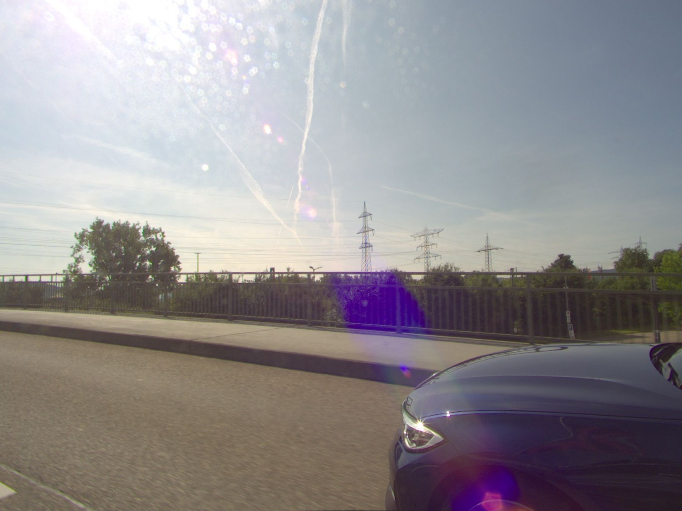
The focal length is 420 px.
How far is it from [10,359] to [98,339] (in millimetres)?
1569

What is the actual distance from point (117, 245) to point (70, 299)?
5480 cm

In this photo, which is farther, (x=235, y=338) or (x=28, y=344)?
(x=28, y=344)

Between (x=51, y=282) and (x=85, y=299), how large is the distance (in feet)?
6.58

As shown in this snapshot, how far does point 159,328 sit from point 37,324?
3.17 m

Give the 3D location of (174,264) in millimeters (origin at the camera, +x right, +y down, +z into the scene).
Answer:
(-26802, 1358, 68595)

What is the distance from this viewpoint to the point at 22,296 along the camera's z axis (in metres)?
16.0

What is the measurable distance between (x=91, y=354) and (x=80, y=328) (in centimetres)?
200

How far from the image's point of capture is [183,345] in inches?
286

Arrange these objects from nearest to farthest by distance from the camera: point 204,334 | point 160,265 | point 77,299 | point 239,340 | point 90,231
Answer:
1. point 239,340
2. point 204,334
3. point 77,299
4. point 90,231
5. point 160,265

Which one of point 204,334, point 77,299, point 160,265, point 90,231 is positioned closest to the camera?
point 204,334

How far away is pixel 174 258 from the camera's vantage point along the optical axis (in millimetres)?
68978

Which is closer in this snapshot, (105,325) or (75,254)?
(105,325)

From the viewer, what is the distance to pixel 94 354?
289 inches

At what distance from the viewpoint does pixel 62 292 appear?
1471 centimetres

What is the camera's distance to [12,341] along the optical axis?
28.8ft

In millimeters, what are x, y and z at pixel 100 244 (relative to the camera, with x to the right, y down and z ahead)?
(-38299, -1740, 67997)

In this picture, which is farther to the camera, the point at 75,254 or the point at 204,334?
the point at 75,254

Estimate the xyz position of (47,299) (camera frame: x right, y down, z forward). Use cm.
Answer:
(-1050, 152, 1524)

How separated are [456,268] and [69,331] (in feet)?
159

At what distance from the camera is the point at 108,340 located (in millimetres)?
8349

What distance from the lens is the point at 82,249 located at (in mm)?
67052

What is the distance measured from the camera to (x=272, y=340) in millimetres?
7444
